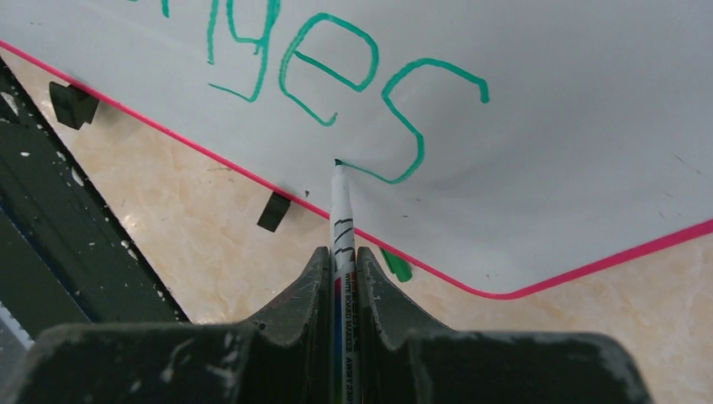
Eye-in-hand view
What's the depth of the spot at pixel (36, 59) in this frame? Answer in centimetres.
I'd estimate 22.0 centimetres.

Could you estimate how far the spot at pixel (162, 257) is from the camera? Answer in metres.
0.276 metres from the camera.

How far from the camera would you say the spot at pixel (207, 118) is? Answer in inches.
The depth is 7.8 inches.

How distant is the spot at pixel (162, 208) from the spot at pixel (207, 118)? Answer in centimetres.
Close to 10.5 centimetres.

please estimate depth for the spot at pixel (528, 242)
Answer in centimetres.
Maybe 17.3 centimetres.

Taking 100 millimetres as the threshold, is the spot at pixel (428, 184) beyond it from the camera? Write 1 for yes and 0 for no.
1

